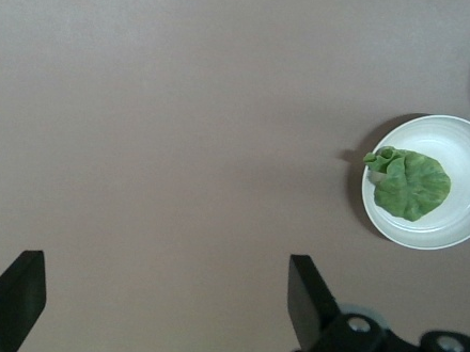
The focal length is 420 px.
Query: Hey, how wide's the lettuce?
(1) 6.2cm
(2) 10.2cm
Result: (2) 10.2cm
